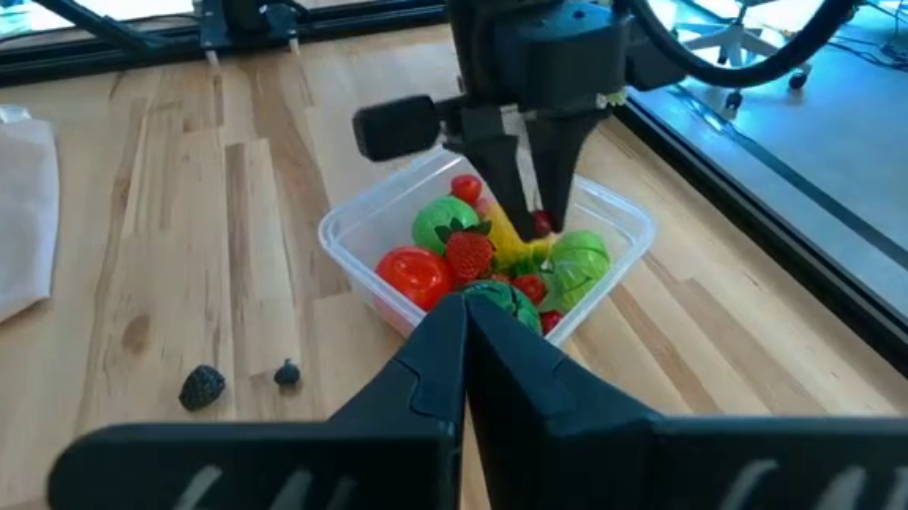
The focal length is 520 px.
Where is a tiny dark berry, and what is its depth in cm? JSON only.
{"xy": [206, 381], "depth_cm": 31.7}
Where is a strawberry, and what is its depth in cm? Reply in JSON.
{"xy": [468, 247], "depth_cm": 35.5}
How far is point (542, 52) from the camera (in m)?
0.24
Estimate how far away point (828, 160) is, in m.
2.07
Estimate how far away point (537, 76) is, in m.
0.25
